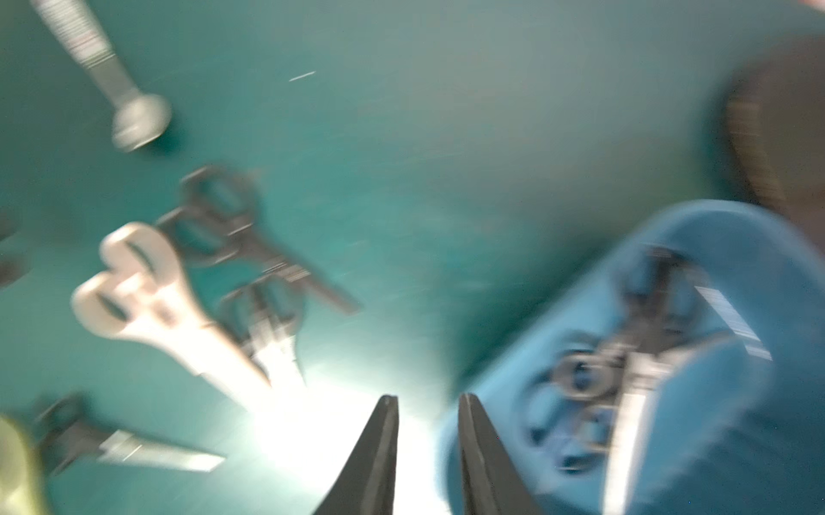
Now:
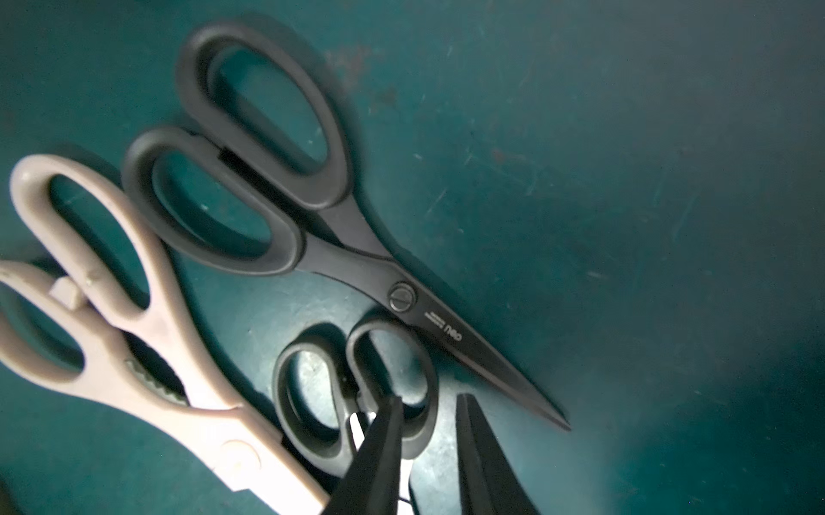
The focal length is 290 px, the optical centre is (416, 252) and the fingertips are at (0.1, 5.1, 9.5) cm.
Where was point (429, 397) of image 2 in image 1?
[296, 306]
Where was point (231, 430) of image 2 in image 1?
[202, 336]
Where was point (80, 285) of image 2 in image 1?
[134, 282]
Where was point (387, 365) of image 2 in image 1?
[275, 295]
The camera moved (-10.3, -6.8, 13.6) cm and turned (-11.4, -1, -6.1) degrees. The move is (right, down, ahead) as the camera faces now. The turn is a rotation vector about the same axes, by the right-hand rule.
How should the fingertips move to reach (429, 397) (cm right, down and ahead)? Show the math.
In image 1: (296, 306)
Lens distortion: small
With the camera's turn undone = (296, 306) rotated by (11.4, 1, 6.1) degrees = (301, 235)
Parallax in y = 235 - 397 = -162 px
Pixels from centre = 235 - 252 = -17 px
Depth = (focal length × move down - pixels from centre × move ahead) / parallax = (290 × (-6.8) - (-17) × 13.6) / (-162) = (-1972 - (-231.2)) / (-162) = -1740.8 / (-162) = 10.7 cm
Right of the camera ≈ 0.4 cm
Down from the camera ≈ 5.0 cm
Offset = (right, down, depth) - fingertips = (0.4, 5.0, 10.7) - (0.1, 5.1, 9.5) = (0.3, -0.1, 1.2) cm
Between the fingers? maybe
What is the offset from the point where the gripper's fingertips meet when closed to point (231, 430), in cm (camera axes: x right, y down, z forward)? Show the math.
In image 1: (202, 336)
Lens distortion: small
With the camera's turn undone = (202, 336) rotated by (11.4, 1, 6.1) degrees = (211, 254)
Parallax in y = 254 - 430 = -176 px
Pixels from centre = 254 - 252 = 2 px
Depth = (focal length × move down - pixels from centre × move ahead) / parallax = (290 × (-6.8) - 2 × 13.6) / (-176) = (-1972 - 27.2) / (-176) = -1999.2 / (-176) = 11.4 cm
Right of the camera ≈ -7.3 cm
Down from the camera ≈ 6.5 cm
Offset = (right, down, depth) - fingertips = (-7.3, 6.5, 11.4) - (0.1, 5.1, 9.5) = (-7.4, 1.4, 1.9) cm
Between the fingers? no
